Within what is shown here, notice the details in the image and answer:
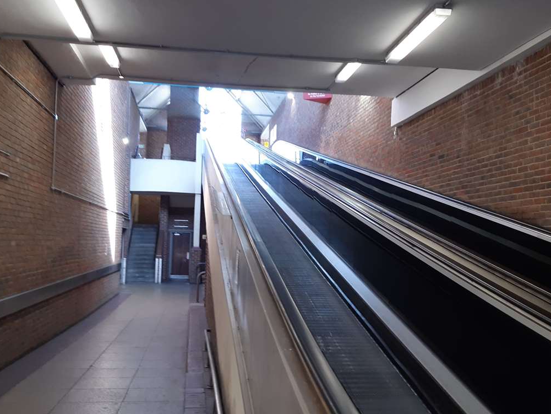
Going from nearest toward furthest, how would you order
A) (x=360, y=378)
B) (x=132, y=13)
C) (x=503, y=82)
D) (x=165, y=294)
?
(x=360, y=378)
(x=132, y=13)
(x=503, y=82)
(x=165, y=294)

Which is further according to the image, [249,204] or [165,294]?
[165,294]

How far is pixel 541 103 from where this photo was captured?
18.5 ft

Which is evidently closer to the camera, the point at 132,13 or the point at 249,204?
the point at 132,13

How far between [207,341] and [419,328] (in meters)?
3.23

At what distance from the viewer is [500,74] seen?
653 centimetres

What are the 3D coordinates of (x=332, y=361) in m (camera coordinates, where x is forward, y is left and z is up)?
(3.88, -0.43, -1.16)

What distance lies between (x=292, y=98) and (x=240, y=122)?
652cm

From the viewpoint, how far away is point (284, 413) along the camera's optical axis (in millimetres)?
2106

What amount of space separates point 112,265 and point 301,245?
24.7 feet

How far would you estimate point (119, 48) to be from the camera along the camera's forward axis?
678 cm

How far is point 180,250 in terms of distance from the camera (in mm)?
20609

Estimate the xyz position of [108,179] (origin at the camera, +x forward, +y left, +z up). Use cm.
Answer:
(1274, 413, 67)

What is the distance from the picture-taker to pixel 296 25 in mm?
5511

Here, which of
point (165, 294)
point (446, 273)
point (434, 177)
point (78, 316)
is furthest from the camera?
point (165, 294)

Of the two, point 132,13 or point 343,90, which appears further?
point 343,90

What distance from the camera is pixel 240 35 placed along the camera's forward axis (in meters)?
5.82

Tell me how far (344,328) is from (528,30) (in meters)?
3.74

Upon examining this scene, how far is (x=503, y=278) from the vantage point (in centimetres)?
447

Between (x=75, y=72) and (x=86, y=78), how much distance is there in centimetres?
26

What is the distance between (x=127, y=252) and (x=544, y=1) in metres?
17.6

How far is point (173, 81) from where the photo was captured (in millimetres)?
8377

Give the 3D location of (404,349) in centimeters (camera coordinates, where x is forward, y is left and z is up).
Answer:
(391, -98, -108)
